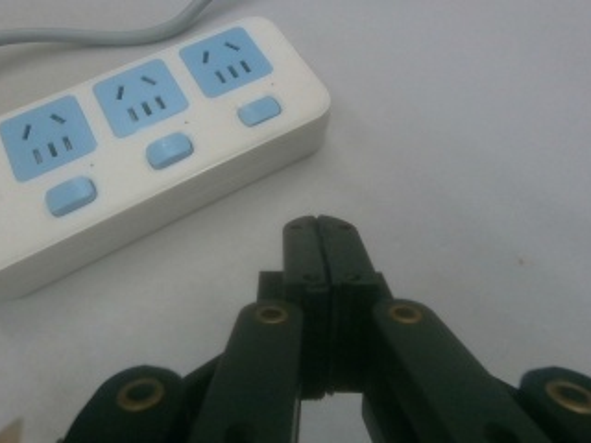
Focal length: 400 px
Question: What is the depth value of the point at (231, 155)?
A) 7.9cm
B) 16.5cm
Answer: B

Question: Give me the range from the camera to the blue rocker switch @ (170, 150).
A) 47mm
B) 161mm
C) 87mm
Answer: B

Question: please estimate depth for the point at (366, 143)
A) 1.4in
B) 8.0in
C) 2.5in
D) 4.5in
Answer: B

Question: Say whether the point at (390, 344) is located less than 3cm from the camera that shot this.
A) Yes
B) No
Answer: B

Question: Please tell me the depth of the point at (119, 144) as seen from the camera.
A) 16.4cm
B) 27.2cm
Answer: A

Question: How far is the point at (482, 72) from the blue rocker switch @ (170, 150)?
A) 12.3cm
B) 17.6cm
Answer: B

